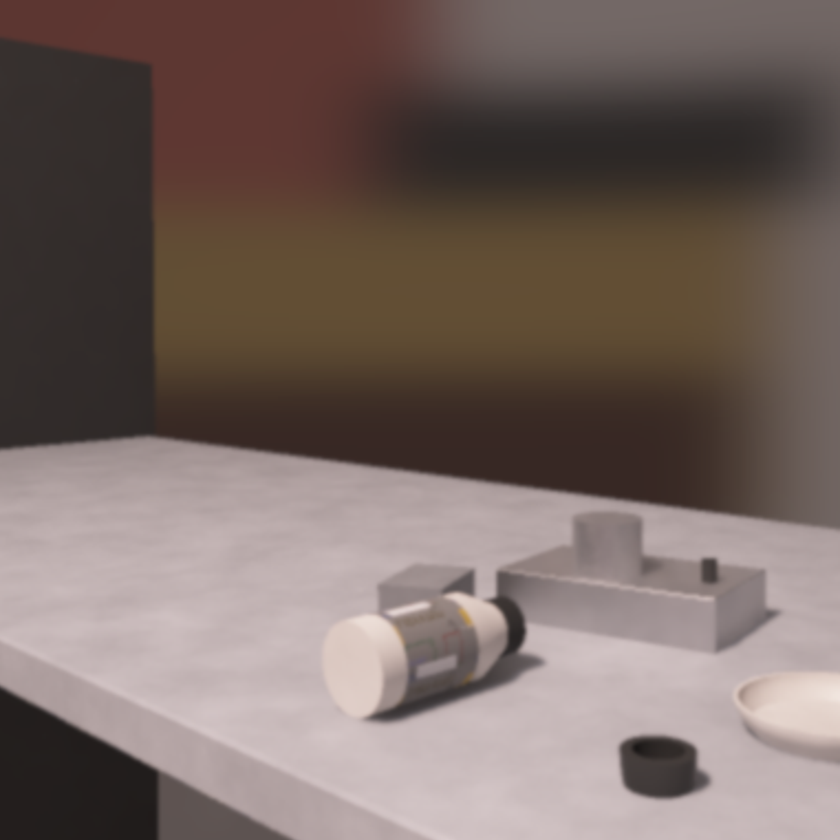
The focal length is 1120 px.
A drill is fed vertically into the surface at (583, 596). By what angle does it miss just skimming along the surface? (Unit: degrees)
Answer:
0°
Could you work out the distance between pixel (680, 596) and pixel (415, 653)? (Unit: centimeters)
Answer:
17.4 cm
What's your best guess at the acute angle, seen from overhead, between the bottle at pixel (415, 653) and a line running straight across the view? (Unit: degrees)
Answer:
42°
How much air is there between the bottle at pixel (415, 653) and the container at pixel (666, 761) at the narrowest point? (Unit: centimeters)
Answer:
10.7 cm
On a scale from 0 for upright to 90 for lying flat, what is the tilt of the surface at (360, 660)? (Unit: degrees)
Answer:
0°
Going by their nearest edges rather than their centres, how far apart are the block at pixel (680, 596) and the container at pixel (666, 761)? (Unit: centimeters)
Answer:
16.2 cm
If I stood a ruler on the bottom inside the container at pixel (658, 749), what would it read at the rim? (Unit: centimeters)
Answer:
1.0 cm
